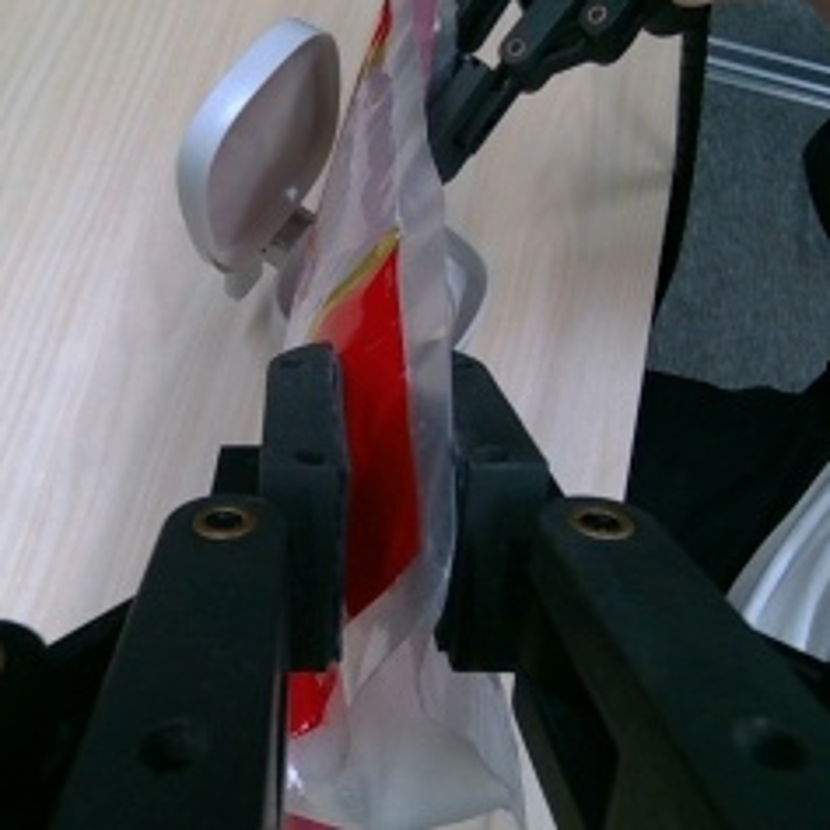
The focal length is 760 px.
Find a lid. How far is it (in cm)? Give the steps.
Location: (257, 141)
Edge pixels: (194, 240), (330, 36)
Span in pixels = sqrt((330 - 194)^2 + (240 - 36)^2) = 245 px
Actual span ≈ 7.6 cm
Depth = focal length * actual span / span in pixels = 760 * 7.6 / 245 = 23.6 cm
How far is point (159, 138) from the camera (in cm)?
42.3
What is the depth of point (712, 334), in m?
1.05
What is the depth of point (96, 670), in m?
0.07
